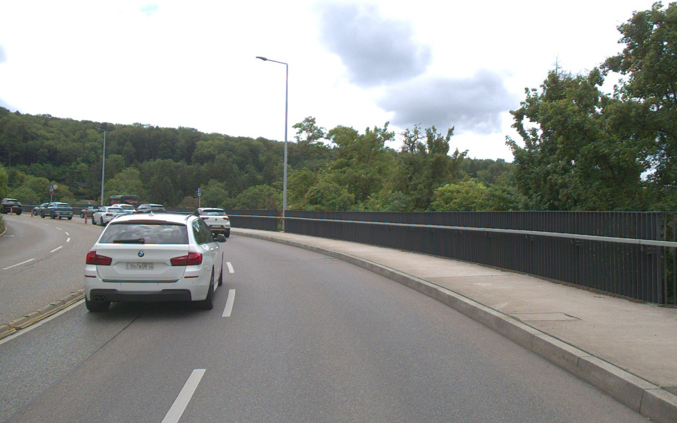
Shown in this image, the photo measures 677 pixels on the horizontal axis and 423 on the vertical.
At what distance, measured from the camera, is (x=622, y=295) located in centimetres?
945

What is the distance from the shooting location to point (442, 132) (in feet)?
88.7

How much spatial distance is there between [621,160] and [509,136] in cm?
578

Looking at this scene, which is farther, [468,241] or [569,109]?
[468,241]

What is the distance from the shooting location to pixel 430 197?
2681 cm

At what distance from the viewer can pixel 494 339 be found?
7.24m

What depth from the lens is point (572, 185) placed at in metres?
15.9

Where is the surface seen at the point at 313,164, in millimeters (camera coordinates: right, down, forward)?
(-1978, -3590, 47857)

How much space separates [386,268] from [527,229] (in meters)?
3.35

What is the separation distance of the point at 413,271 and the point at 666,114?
6.14m

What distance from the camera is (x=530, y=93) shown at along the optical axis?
61.6ft

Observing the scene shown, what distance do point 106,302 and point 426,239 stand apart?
512 inches

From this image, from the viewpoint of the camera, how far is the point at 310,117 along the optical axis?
153 feet

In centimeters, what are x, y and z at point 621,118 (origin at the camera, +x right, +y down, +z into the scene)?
(569, -179, 1195)

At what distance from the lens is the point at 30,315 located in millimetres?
9028

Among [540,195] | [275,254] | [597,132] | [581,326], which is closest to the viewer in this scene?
[581,326]

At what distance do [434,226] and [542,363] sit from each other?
12.1 metres

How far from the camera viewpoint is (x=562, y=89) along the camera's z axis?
17.7 meters

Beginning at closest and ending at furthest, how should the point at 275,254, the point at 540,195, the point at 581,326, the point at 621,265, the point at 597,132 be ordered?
1. the point at 581,326
2. the point at 621,265
3. the point at 597,132
4. the point at 540,195
5. the point at 275,254

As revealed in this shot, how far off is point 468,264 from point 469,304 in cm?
636

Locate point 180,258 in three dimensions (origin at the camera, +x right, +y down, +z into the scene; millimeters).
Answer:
(-2080, 591, 7853)

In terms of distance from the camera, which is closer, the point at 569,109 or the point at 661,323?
the point at 661,323

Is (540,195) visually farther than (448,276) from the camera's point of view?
Yes
